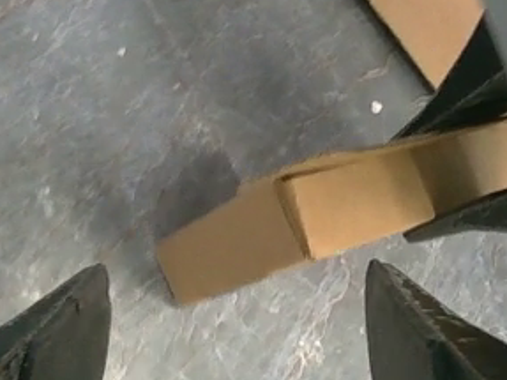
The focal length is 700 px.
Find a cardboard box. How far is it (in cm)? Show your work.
Location: (327, 205)
Edge pixels: (331, 154), (362, 244)
Apparent size = sqrt((362 - 331)^2 + (244 - 154)^2) = 95 px
True size: about 2.9 cm
Depth = focal length * true size / apparent size = 700 * 2.9 / 95 = 21.4 cm
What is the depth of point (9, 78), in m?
0.245
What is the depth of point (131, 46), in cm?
27.4
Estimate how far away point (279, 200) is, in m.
0.200
